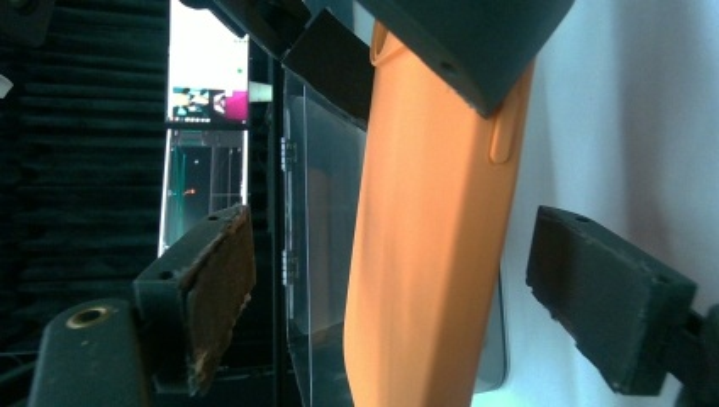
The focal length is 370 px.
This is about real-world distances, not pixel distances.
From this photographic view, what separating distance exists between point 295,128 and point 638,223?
0.924 feet

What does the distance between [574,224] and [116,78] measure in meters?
2.34

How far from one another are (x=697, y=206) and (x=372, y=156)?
0.10m

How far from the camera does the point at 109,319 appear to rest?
0.232 feet

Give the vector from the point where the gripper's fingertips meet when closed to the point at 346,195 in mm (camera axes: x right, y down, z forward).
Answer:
(-16, -11, 60)

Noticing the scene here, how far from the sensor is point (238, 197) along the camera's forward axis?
1.60 m

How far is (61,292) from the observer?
5.893 feet

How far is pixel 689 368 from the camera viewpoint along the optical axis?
7.0cm

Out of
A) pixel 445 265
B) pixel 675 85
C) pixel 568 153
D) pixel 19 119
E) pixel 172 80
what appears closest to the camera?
pixel 445 265

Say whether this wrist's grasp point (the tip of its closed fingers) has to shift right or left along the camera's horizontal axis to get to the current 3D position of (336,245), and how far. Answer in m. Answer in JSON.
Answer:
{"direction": "left", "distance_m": 0.020}

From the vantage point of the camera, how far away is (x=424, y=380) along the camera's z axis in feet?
0.20

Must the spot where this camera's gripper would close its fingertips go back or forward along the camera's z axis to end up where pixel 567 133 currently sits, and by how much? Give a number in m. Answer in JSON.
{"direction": "forward", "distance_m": 0.036}

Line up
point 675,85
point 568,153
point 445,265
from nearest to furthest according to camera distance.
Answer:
point 445,265 → point 675,85 → point 568,153

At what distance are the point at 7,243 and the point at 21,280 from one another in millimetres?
194

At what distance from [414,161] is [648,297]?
0.176 feet

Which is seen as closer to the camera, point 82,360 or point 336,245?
point 82,360

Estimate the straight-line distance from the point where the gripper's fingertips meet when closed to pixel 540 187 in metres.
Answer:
0.09

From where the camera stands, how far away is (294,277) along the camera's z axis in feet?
1.07

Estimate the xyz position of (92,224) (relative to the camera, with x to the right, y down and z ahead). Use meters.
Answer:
(-1.343, 0.105, 1.836)

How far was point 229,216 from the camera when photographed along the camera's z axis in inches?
4.28

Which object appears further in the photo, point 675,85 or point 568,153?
point 568,153

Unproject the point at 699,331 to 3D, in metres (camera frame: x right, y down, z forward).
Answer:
(0.065, 0.025, 0.070)

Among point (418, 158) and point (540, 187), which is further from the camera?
point (540, 187)

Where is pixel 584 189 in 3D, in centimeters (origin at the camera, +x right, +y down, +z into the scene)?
(8.7, -0.6, 14.2)

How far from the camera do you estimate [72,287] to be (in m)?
1.80

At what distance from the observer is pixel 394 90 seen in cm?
8.8

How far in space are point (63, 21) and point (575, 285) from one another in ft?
8.56
